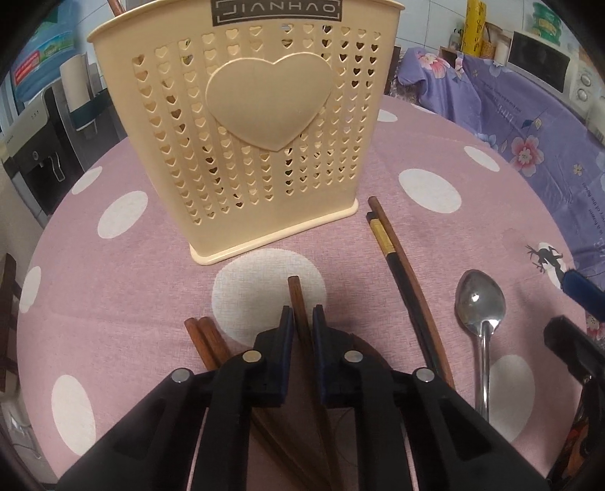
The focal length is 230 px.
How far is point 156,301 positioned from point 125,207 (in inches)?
5.25

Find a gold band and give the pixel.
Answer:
[382,236]

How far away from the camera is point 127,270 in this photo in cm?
14.7

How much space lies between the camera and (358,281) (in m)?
0.144

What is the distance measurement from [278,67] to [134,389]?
18.8 cm

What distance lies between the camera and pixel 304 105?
0.092 m

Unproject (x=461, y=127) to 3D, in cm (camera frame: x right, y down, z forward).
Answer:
(31.9, -25.4, 33.5)

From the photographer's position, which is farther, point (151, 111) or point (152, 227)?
point (152, 227)

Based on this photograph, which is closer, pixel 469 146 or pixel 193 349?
pixel 193 349

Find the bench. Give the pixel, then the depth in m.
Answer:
(435,234), 0.168 m

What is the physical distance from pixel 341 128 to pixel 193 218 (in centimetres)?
9.6

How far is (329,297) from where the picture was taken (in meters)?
0.138

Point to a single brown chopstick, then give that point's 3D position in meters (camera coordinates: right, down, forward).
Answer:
(294, 293), at (-0.005, 0.024, 0.137)

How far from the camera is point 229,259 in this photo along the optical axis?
15.3cm

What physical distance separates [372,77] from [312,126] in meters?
0.043

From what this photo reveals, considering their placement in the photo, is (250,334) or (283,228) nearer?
(250,334)

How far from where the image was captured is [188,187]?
10.2 cm

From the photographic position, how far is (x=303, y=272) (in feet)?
0.484

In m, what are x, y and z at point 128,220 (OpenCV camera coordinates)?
(-0.172, -0.032, 0.179)

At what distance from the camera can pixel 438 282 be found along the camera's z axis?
14.2cm

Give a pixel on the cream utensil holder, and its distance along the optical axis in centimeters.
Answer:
(242,151), 10.1 centimeters
